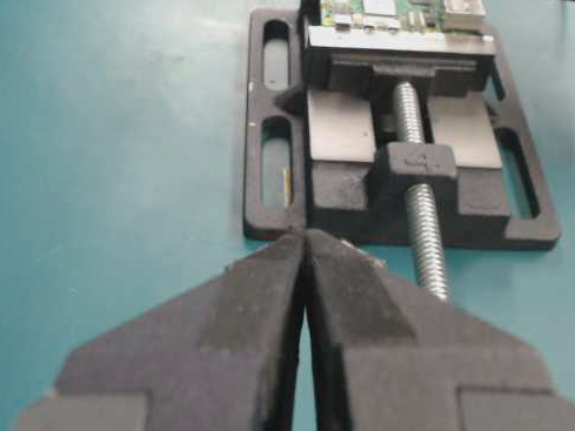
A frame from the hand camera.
**Question:** Please report the distance between the lens and the point at (x=64, y=249). In millimeters, please.
**Answer:** About 366 mm.

**Question:** camera to the point at (x=534, y=134) distance pls
In millimeters, please.
**Answer:** About 456 mm.

**Question:** How far away from the viewer does the point at (x=224, y=236) sit in millimeters?
**Answer:** About 382 mm.

**Question:** What distance is the point at (x=572, y=59) from the camera at in millimeters?
**Answer:** About 512 mm.

